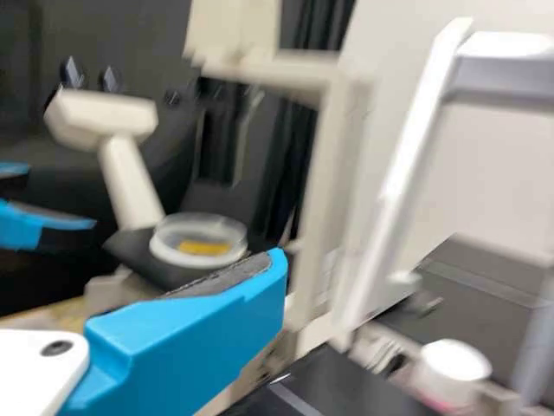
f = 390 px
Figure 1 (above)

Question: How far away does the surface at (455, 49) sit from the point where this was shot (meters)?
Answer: 0.344 metres.

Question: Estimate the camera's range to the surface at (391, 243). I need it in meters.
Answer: 0.367 metres.

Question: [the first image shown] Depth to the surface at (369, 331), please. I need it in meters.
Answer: 0.375 metres.

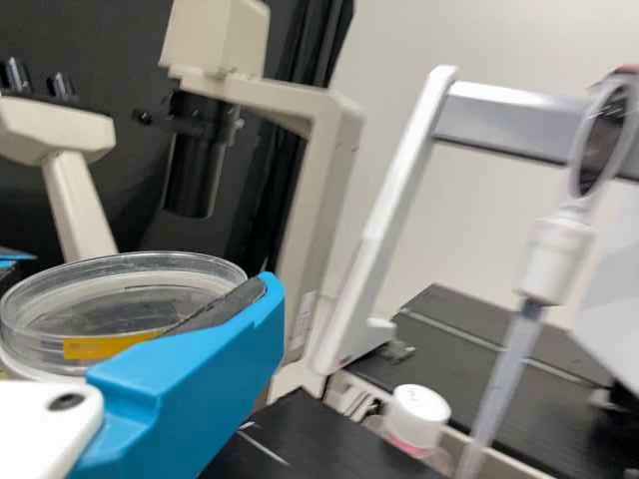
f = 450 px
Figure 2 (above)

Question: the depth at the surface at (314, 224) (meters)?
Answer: 0.350 metres.

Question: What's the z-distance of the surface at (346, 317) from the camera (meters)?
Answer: 0.388 metres.

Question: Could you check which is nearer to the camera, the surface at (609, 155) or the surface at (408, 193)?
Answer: The surface at (609, 155).

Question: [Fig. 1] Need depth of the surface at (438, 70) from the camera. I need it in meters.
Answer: 0.345 metres.

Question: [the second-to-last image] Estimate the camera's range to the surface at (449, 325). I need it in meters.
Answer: 0.402 metres.

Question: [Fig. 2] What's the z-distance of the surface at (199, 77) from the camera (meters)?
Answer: 0.375 metres.

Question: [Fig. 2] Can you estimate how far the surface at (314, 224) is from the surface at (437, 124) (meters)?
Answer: 0.148 metres.

